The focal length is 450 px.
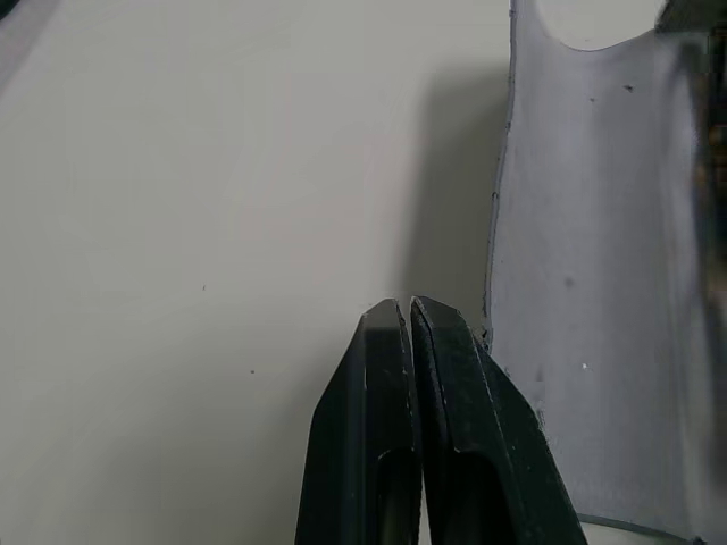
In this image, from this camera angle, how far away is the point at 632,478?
10.1 cm

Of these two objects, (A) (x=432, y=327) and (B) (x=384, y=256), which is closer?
(A) (x=432, y=327)

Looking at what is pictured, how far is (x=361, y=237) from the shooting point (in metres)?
0.149

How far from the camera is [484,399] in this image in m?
0.064

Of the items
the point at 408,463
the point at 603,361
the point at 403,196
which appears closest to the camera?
the point at 408,463

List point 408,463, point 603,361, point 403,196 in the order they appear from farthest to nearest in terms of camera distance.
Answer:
point 403,196 → point 603,361 → point 408,463

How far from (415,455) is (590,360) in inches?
2.97

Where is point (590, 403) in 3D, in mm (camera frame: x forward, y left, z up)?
(110, -56, -32)

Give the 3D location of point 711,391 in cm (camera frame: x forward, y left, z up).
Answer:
(10.6, -8.3, -2.8)

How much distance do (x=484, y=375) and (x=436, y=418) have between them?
0.42 inches

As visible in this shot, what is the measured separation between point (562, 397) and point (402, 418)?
2.57 inches

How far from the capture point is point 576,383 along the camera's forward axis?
11.1cm

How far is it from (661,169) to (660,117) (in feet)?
0.063

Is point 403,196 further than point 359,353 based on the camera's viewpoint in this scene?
Yes

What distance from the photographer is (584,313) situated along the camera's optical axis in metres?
0.120

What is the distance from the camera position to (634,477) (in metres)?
0.101

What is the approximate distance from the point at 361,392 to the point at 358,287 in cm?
7.8

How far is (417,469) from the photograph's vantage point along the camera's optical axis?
2.40 inches

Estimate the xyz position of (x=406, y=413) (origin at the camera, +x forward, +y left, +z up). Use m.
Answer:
(0.063, -0.006, -0.019)

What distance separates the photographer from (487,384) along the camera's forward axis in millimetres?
67

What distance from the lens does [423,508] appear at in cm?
9.1

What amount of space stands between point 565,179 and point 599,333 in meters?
0.050

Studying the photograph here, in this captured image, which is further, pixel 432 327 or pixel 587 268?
pixel 587 268
